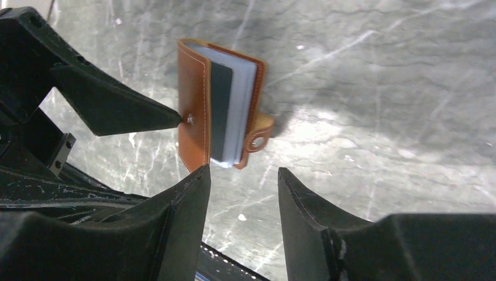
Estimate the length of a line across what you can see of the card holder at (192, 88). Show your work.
Physical size ≈ 6.5 cm
Edge pixels: (178, 105), (258, 105)
Size in pixels = 258 - 178 = 80 px
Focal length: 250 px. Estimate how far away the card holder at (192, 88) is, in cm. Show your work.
Depth = focal length · physical size / size in pixels = 250 · 6.5 / 80 = 20.3 cm
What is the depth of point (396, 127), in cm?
16.5
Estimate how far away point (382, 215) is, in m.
0.191
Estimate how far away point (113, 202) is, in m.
0.137
